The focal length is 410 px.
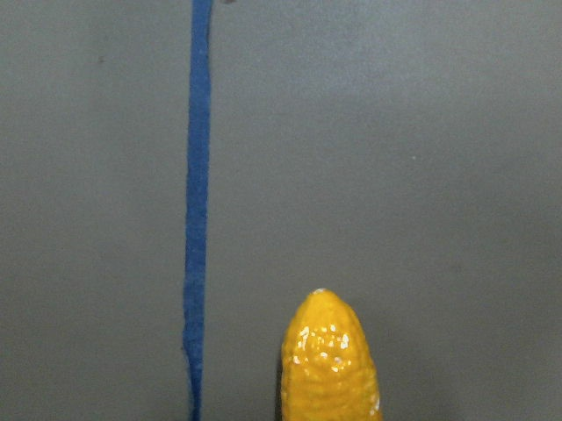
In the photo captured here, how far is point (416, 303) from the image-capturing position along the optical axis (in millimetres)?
183

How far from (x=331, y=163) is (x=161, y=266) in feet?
0.30

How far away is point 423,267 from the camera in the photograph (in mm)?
183

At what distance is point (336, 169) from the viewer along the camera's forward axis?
18.3 cm

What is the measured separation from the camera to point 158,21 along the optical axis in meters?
0.18

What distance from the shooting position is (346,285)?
184mm

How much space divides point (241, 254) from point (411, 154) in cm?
8.9

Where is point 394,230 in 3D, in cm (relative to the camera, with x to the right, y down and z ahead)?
(5.1, 0.9, 18.3)

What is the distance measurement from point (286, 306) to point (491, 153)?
114 mm

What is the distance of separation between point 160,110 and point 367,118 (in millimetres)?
94

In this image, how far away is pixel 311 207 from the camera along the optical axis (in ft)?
0.60

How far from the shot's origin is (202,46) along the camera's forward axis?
0.18 metres

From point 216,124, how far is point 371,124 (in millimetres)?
70

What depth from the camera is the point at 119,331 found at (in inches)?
7.40

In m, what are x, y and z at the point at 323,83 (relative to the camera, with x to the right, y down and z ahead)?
(0.019, -0.056, 0.182)

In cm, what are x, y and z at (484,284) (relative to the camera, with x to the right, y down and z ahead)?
(9.1, 3.4, 18.2)

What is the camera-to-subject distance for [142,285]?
187 millimetres
